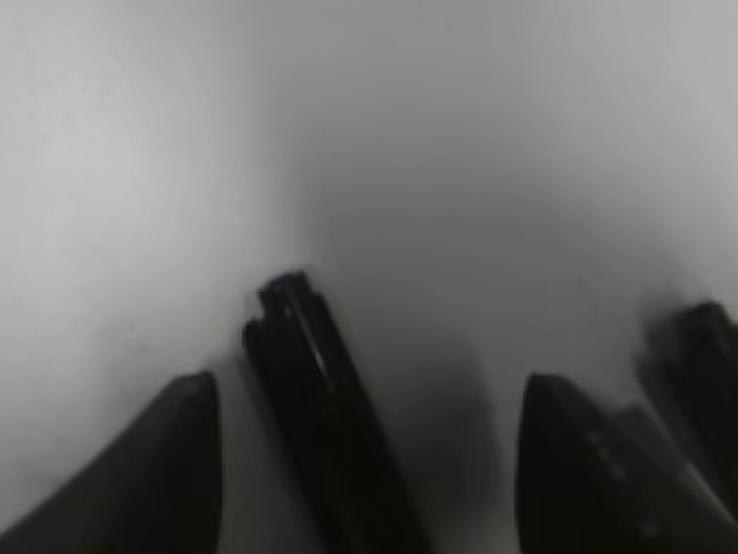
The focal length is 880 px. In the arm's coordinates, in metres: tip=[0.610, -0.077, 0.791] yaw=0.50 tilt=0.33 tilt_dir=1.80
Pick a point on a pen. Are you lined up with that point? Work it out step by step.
Pen: pixel (344, 486)
Going straight down, the gripper lands at: (361, 436)
Error right in the image ≈ -0.002 m
Error up in the image ≈ -0.007 m
Image right, in the arm's axes = (cos(yaw), sin(yaw)) = (cos(0.50), sin(0.50)) = (0.878, 0.479)
Image up, in the arm's axes = (-sin(yaw), cos(yaw)) = (-0.479, 0.878)
Move = error right · image right + error up · image up = -0.002 · (0.878, 0.479) + (-0.007) · (-0.479, 0.878) = (0.002, -0.007) m
Target = tip + move = (0.610, -0.077) + (0.002, -0.007) = (0.612, -0.084) m
Distance to move = √(0.002² + (-0.007)²) = 0.007 m
Lined up (within 0.02 m)? 0.007 < 0.02, so yes
